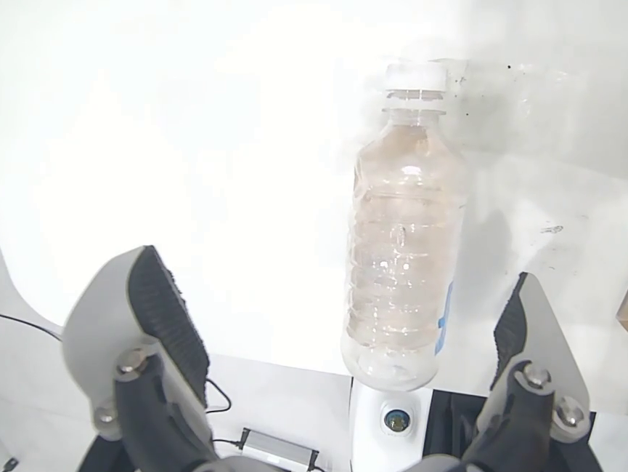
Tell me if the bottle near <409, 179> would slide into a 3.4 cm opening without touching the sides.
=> Nope.
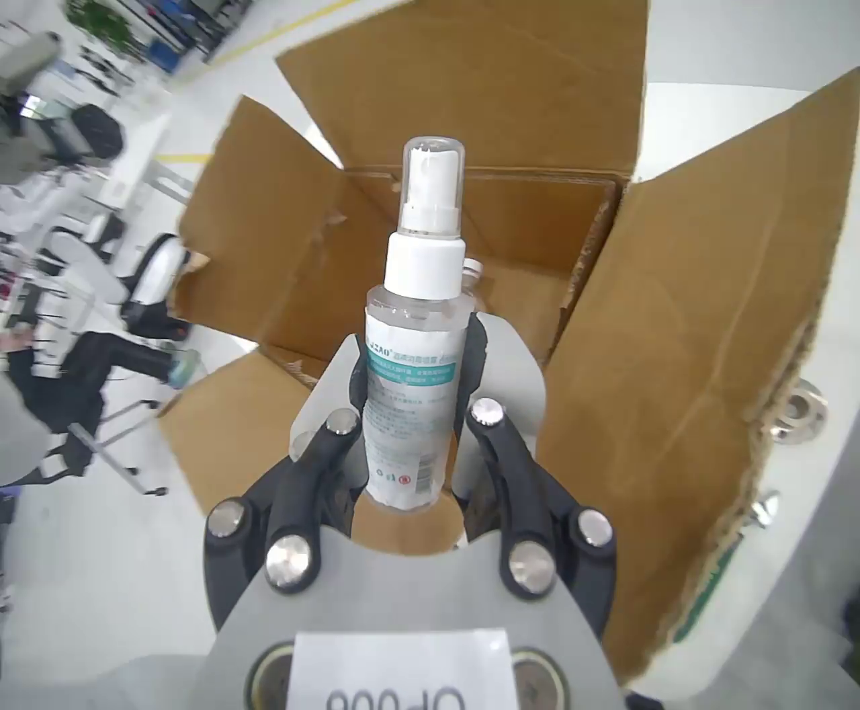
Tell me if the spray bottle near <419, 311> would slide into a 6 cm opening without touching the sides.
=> Yep.
